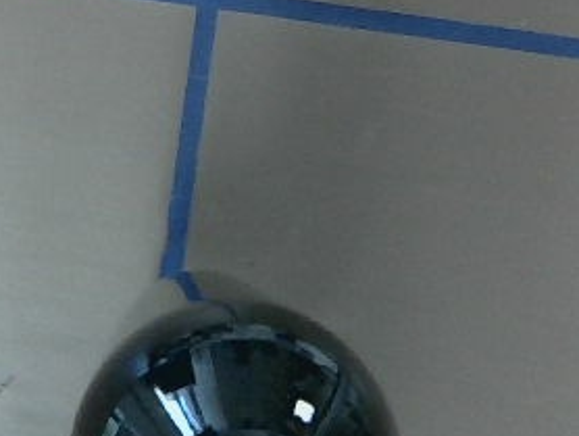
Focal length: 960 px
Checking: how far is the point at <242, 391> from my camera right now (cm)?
19.3 centimeters
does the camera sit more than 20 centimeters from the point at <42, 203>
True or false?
true
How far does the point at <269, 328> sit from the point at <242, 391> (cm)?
1.8 centimeters
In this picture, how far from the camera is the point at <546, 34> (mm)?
464 millimeters
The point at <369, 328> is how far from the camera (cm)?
45.5 centimeters
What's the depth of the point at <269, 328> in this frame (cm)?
20.7 centimeters
